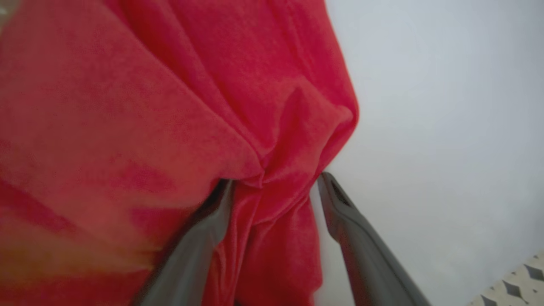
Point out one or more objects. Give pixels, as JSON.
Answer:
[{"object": "red clothing", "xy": [170, 106]}]

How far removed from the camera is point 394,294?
0.053m
